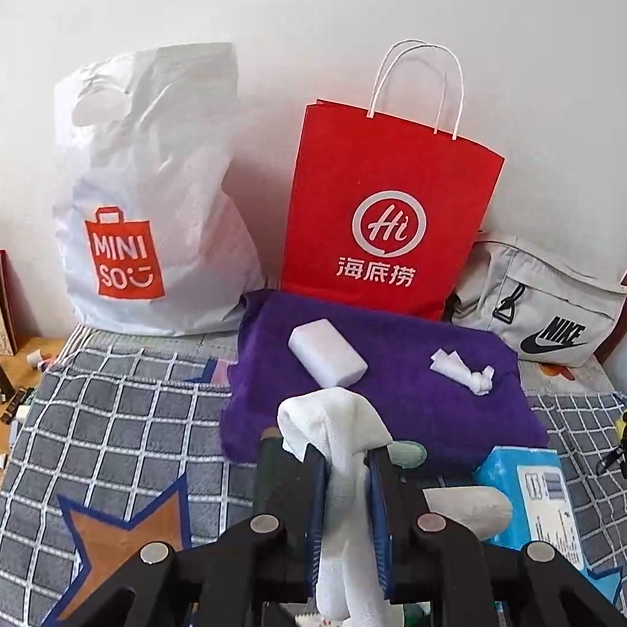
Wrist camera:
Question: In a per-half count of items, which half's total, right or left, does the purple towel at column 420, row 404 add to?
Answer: right

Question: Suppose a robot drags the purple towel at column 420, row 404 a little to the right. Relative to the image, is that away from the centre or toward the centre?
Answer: away from the centre

